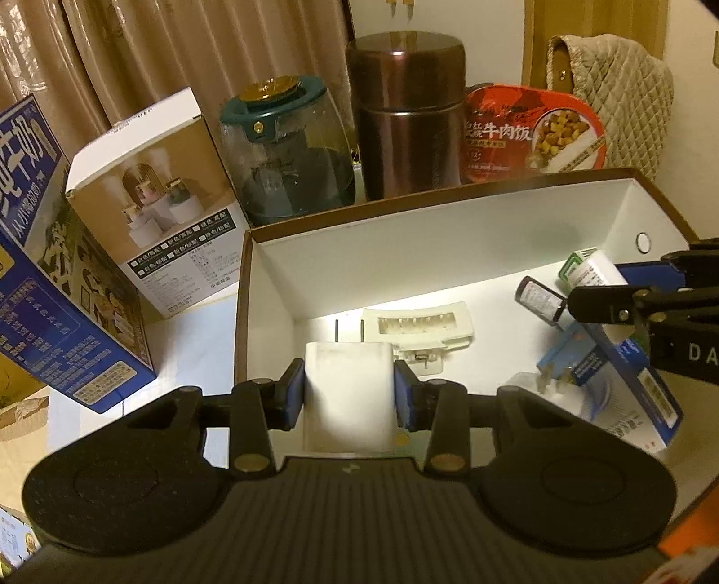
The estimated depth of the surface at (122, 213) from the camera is 22.7 centimetres.
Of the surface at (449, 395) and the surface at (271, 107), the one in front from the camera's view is the surface at (449, 395).
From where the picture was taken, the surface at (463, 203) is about 22.0 centimetres away.
